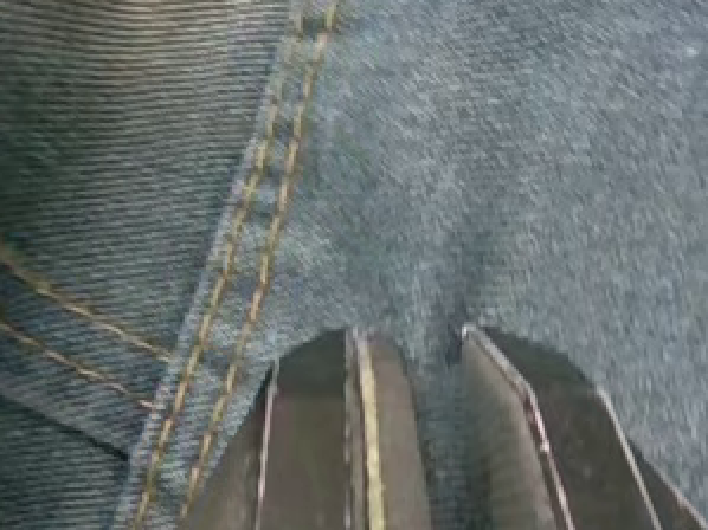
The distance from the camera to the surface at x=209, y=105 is 11.7 centimeters.
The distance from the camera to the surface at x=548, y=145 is 10.3 centimeters.
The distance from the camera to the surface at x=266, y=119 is 11.6 centimeters.
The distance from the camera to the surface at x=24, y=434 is 10.1 centimeters.
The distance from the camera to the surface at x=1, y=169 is 10.4 centimeters.
